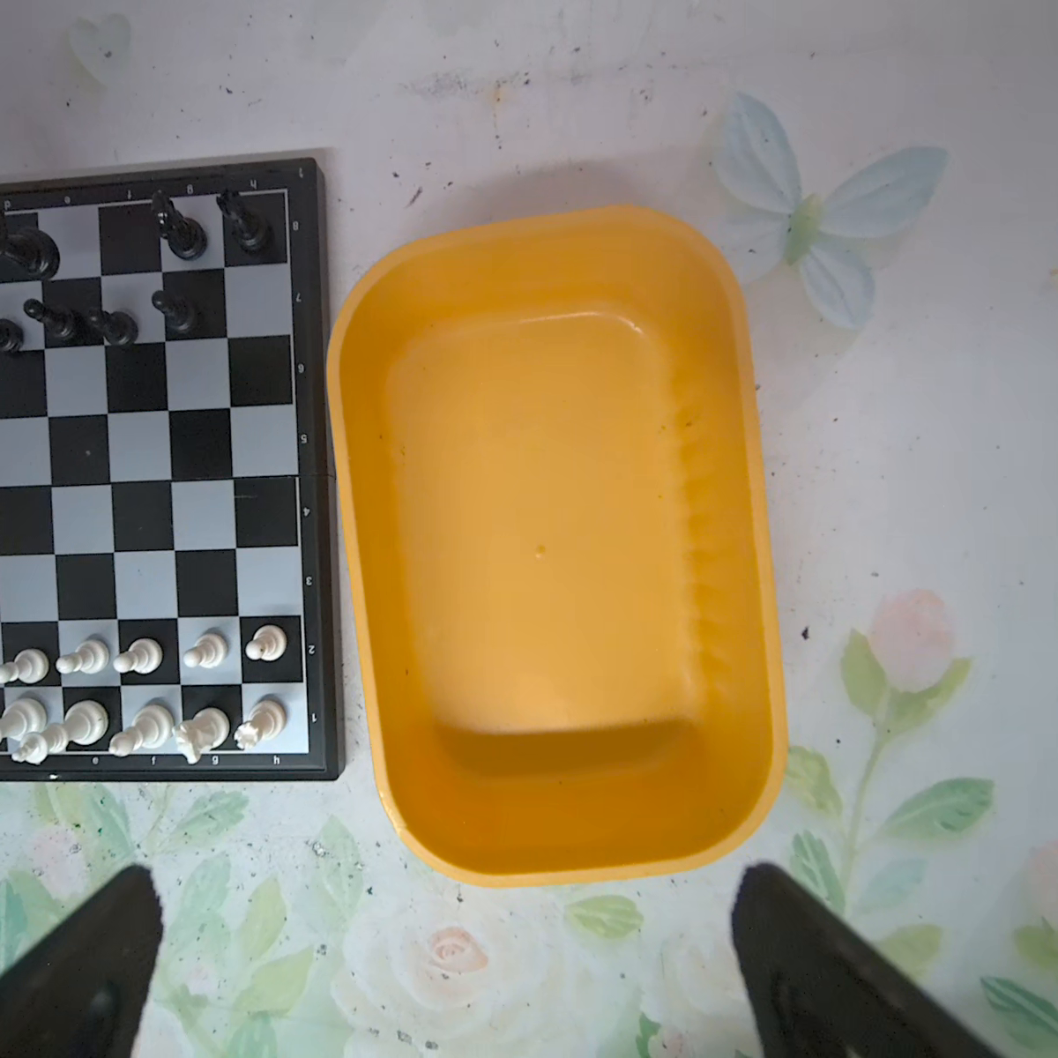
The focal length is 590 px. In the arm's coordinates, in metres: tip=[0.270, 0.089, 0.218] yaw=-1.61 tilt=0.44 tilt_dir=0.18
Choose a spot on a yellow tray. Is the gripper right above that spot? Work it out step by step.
Yellow tray: pixel (548, 460)
Going straight down, the gripper lands at: (482, 647)
Gap right in the picture ≈ 0.033 m
Gap up in the picture ≈ 0.086 m
Picture right, in the arm's axes = (cos(yaw), sin(yaw)) = (cos(-1.61), sin(-1.61)) = (-0.039, -0.999)
Picture up, in the arm's axes = (-sin(yaw), cos(yaw)) = (0.999, -0.039)
Move = gap right × picture right + gap up × picture up = 0.033 × (-0.039, -0.999) + 0.086 × (0.999, -0.039) = (0.085, -0.036) m
New position = tip + move = (0.270, 0.089) + (0.085, -0.036) = (0.355, 0.053) m
Distance to move = √(0.085² + (-0.036)²) = 0.092 m
Lined up (within 0.02 m)? 0.092 ≥ 0.02, so no
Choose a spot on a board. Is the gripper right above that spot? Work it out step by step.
Board: pixel (55, 494)
Going straight down, the gripper lands at: (482, 647)
Gap right in the picture ≈ -0.216 m
Gap up in the picture ≈ 0.074 m
Picture right, in the arm's axes = (cos(yaw), sin(yaw)) = (cos(-1.61), sin(-1.61)) = (-0.039, -0.999)
Picture up, in the arm's axes = (-sin(yaw), cos(yaw)) = (0.999, -0.039)
Move = gap right × picture right + gap up × picture up = -0.216 × (-0.039, -0.999) + 0.074 × (0.999, -0.039) = (0.082, 0.213) m
New position = tip + move = (0.270, 0.089) + (0.082, 0.213) = (0.352, 0.302) m
Distance to move = √(0.082² + 0.213²) = 0.228 m
Lined up (within 0.02 m)? 0.228 ≥ 0.02, so no
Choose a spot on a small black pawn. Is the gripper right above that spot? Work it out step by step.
Small black pawn: pixel (249, 229)
Going straight down, the gripper lands at: (482, 647)
Gap right in the picture ≈ -0.108 m
Gap up in the picture ≈ 0.188 m
Picture right, in the arm's axes = (cos(yaw), sin(yaw)) = (cos(-1.61), sin(-1.61)) = (-0.039, -0.999)
Picture up, in the arm's axes = (-sin(yaw), cos(yaw)) = (0.999, -0.039)
Move = gap right × picture right + gap up × picture up = -0.108 × (-0.039, -0.999) + 0.188 × (0.999, -0.039) = (0.192, 0.101) m
New position = tip + move = (0.270, 0.089) + (0.192, 0.101) = (0.462, 0.190) m
Distance to move = √(0.192² + 0.101²) = 0.217 m
Lined up (within 0.02 m)? 0.217 ≥ 0.02, so no
